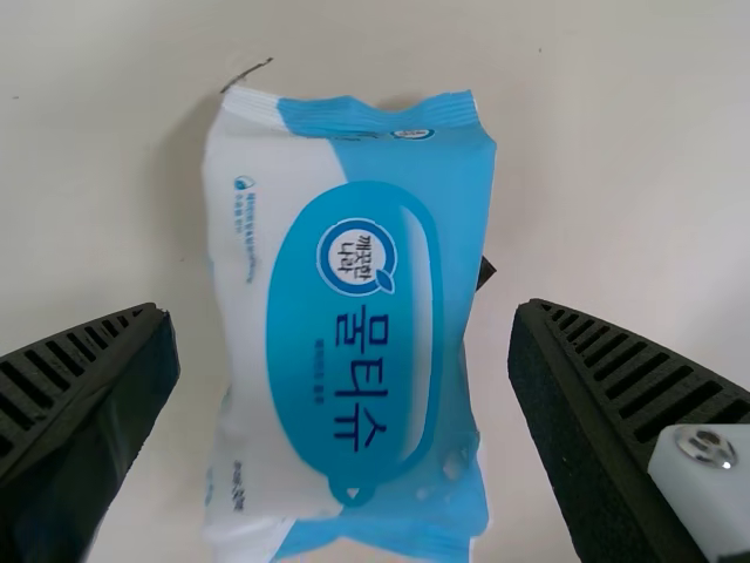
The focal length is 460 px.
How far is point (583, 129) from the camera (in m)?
0.17
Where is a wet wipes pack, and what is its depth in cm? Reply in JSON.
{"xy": [347, 205], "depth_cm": 11.5}
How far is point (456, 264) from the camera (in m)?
0.12
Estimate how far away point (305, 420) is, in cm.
11.7
